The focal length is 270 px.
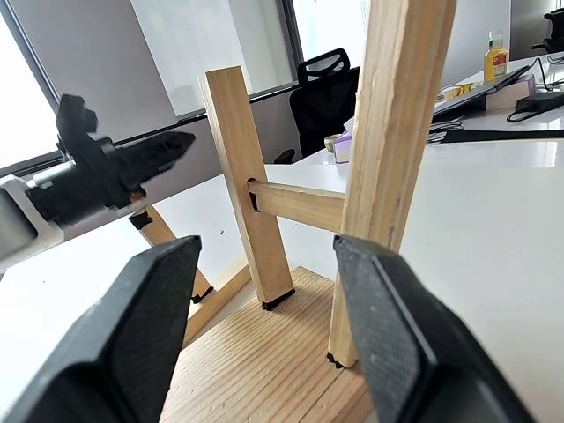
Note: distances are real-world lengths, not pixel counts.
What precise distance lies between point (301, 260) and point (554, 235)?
0.859 feet

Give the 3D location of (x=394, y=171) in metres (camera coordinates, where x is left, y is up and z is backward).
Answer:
(-0.056, 0.026, -0.127)

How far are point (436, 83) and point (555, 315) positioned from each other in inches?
7.89

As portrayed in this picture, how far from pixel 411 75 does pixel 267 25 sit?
81.59 inches

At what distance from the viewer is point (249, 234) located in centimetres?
24.1

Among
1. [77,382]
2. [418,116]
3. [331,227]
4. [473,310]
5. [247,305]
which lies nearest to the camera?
[77,382]

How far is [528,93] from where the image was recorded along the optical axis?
0.686 m

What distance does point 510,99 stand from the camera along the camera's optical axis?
692 mm

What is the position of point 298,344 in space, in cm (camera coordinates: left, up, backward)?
(-1.8, -9.2, -21.1)

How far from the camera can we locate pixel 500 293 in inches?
8.82

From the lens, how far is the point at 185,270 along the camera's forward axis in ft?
0.297

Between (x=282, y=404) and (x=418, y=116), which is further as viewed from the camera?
(x=282, y=404)

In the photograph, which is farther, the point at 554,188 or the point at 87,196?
the point at 554,188

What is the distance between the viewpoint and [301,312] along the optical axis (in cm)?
24.0

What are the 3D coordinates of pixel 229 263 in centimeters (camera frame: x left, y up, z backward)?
(6.8, -5.5, -39.7)

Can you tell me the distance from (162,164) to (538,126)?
706 millimetres

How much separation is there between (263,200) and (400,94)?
0.440 ft

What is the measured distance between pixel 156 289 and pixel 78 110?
0.764 feet

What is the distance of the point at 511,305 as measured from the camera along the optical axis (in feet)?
0.693

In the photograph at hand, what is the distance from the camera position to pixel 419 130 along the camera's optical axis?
0.123m

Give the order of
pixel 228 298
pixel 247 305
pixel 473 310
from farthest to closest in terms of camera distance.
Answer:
1. pixel 228 298
2. pixel 247 305
3. pixel 473 310

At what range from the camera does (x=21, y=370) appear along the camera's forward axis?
31.1 centimetres
